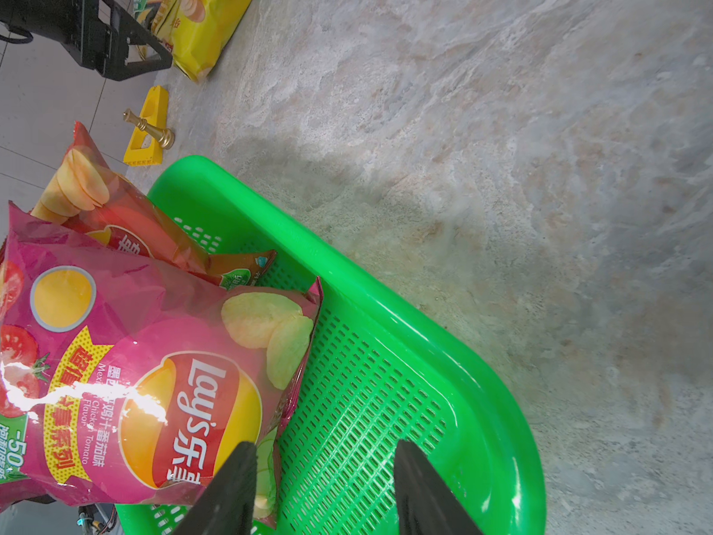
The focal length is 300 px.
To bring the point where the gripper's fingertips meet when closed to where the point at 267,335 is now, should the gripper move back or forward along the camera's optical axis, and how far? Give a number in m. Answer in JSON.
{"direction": "forward", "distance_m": 0.114}

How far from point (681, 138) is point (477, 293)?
5.69 inches

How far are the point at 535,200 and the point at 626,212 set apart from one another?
0.050 meters

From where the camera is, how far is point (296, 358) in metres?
0.225

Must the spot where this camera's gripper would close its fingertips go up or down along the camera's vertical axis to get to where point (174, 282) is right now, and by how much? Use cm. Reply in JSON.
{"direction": "up", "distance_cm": 4.5}

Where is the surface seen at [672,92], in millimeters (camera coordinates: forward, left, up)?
(219, -198, 102)

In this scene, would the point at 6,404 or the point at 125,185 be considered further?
the point at 125,185

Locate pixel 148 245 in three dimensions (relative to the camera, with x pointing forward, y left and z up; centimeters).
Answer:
(23.1, 17.3, 1.7)

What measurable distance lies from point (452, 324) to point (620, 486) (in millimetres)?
123

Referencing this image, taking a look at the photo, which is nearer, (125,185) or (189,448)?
(189,448)

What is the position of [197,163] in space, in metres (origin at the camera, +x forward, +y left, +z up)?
(0.262, 0.145, 0.087)

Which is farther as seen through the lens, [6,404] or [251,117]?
[251,117]

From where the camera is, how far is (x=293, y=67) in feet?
1.253

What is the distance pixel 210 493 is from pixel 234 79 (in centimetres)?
50.4

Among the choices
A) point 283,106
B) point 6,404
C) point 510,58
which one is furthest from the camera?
point 283,106

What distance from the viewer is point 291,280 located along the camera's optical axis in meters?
0.308

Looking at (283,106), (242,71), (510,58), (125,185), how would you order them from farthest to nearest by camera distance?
(242,71), (283,106), (510,58), (125,185)

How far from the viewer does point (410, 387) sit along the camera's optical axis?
24.0cm

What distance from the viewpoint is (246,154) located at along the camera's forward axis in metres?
0.391

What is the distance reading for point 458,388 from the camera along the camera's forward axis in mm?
147

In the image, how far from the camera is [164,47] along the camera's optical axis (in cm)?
39.3

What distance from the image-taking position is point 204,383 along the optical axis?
0.598ft

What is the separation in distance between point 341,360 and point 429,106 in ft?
0.756

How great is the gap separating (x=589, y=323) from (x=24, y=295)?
0.365m

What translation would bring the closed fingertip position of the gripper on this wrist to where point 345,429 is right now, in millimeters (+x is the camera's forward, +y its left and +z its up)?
(163, 1, -76)

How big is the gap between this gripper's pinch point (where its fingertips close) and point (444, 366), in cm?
7.7

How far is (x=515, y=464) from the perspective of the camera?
0.130 meters
